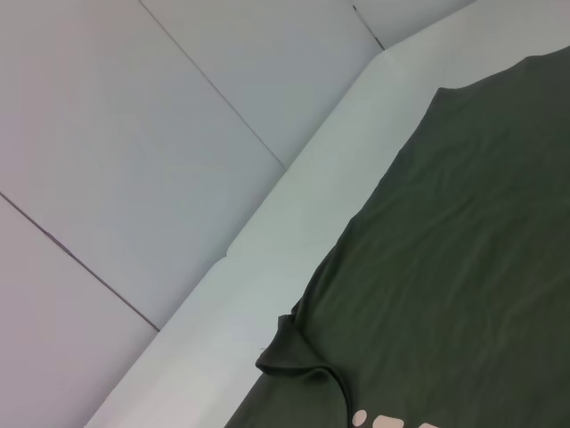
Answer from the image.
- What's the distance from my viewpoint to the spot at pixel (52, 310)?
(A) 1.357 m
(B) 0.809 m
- (B)
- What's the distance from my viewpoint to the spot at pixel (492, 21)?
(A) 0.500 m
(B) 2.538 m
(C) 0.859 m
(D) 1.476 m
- (C)
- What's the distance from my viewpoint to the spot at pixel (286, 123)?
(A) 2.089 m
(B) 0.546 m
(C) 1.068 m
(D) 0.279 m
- (C)
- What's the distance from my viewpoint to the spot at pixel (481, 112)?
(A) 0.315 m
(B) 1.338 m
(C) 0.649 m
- (C)
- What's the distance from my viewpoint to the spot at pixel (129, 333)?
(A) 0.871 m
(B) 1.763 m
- (A)
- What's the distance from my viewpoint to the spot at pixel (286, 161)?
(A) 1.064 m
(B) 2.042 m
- (A)
